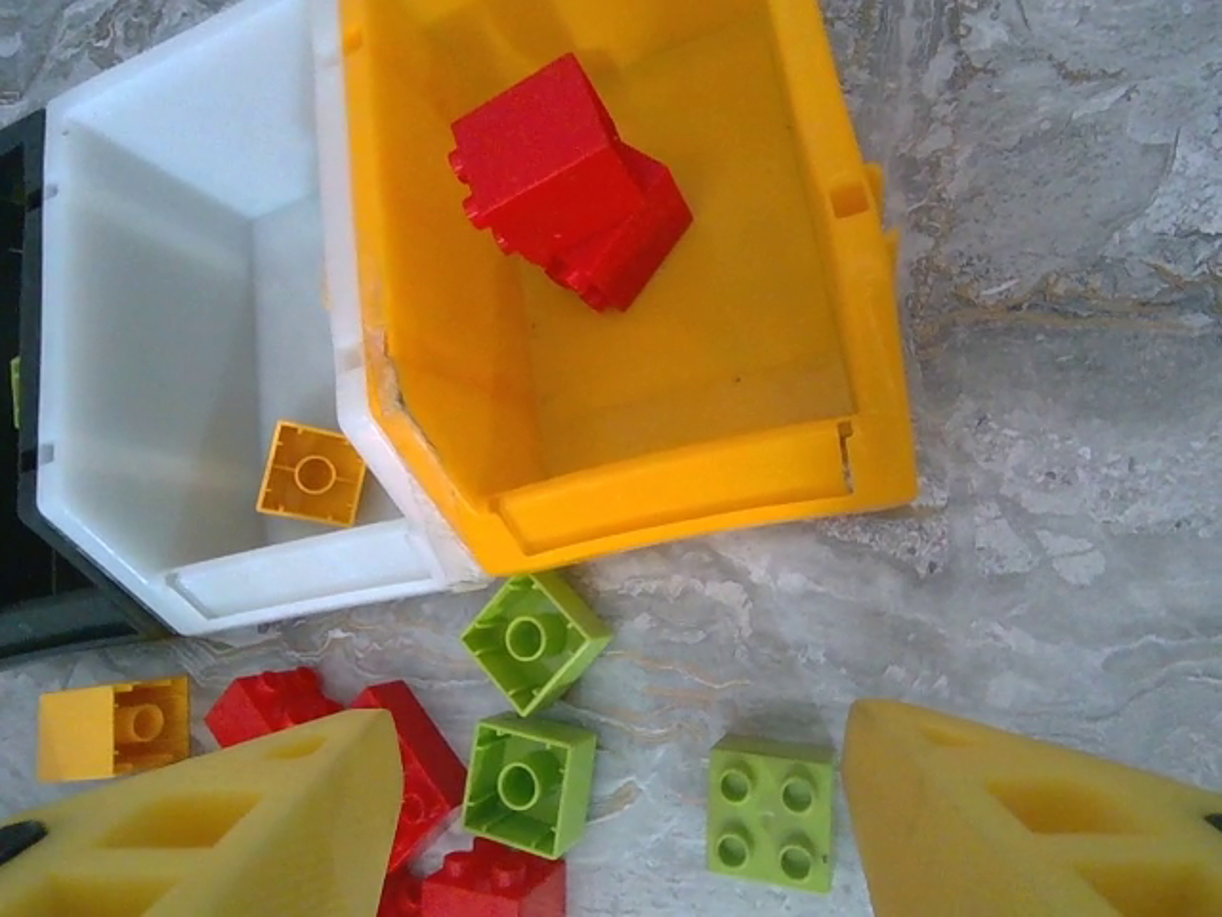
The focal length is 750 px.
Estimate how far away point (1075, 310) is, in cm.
20.1
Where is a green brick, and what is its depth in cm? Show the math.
Location: (770, 788)
Opposite edges: (710, 811), (832, 816)
Span in pixels = √((832 − 710)² + (816 − 811)²) = 122 px
True span ≈ 3.1 cm
Depth = focal length × true span / span in pixels = 750 × 3.1 / 122 = 19.1 cm
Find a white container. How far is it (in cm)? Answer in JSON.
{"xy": [184, 228], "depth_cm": 28.0}
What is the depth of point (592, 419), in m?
0.24
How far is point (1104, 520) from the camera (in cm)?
19.1
